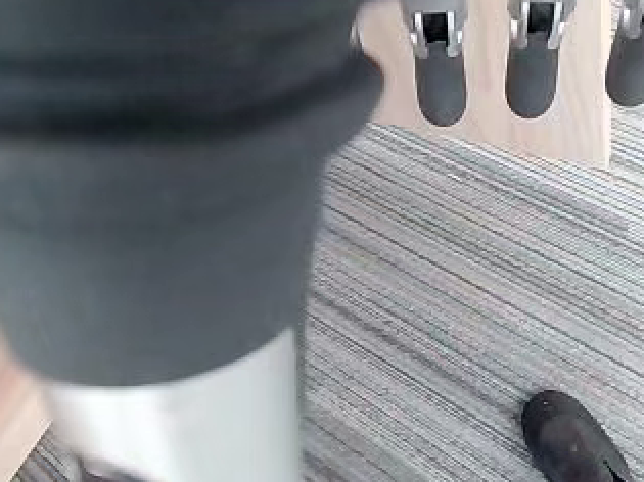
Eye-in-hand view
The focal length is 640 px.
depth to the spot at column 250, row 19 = 5 centimetres.
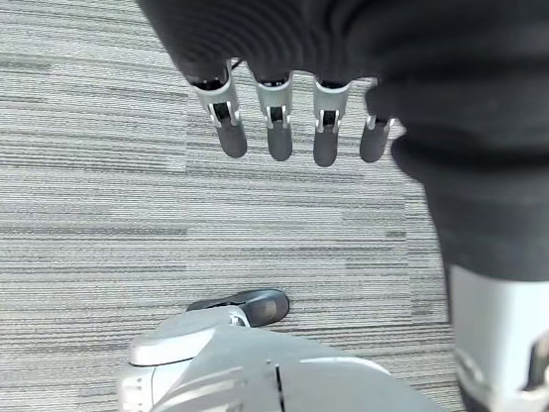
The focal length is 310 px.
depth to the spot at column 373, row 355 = 53 centimetres.
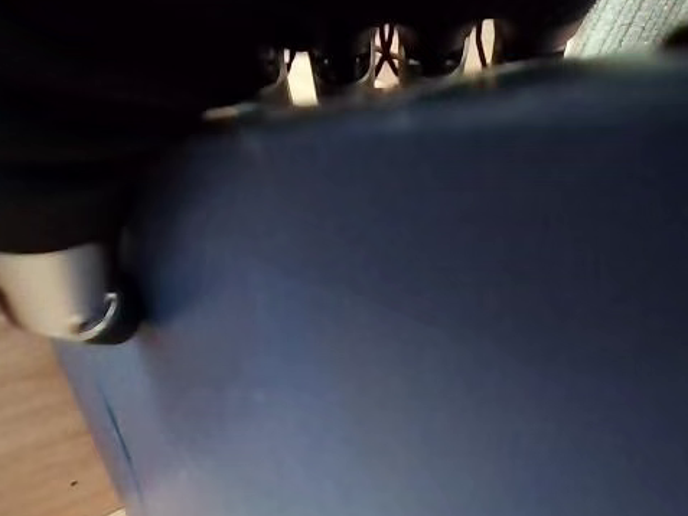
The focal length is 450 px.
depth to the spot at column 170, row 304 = 9 centimetres.
